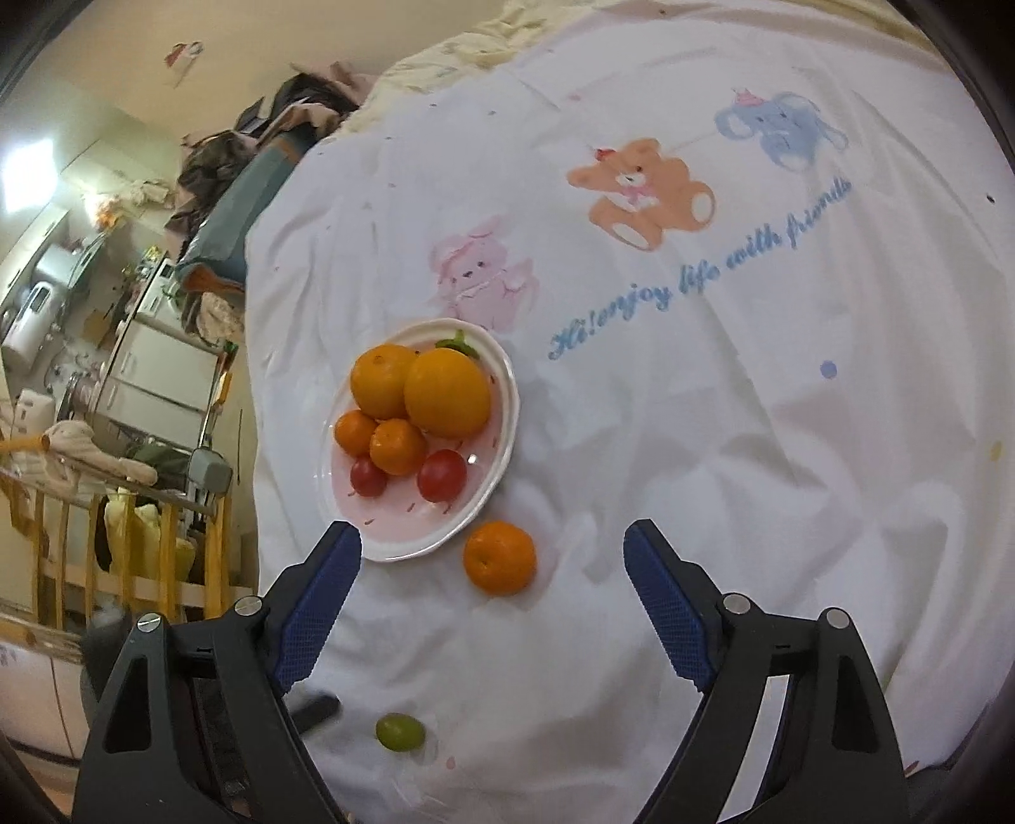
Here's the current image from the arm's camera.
Teleop here, how wide is the oval red tomato seen at (x=442, y=473) so I can set the jaws?
(A) 1.3 inches (B) 2.1 inches
A

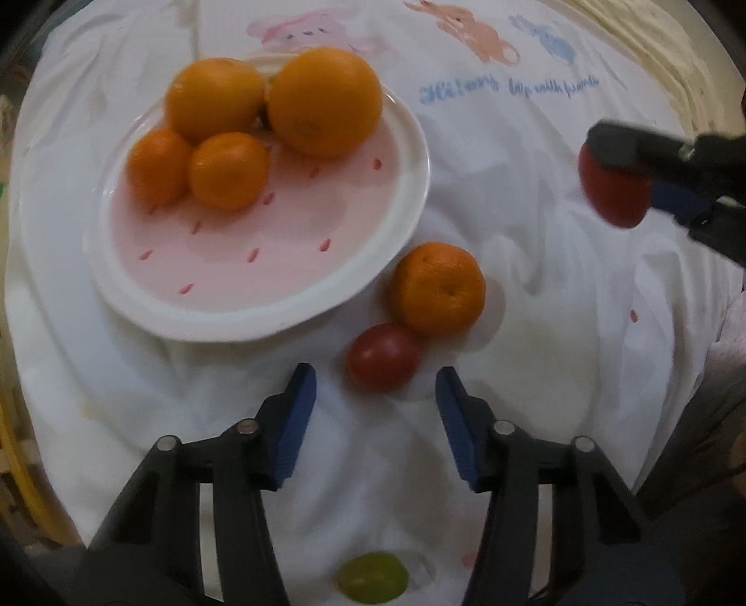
Teleop here, how wide is the small red tomato seen at (x=384, y=356) so I can set the jaws?
(A) 2.1 inches (B) 1.3 inches
B

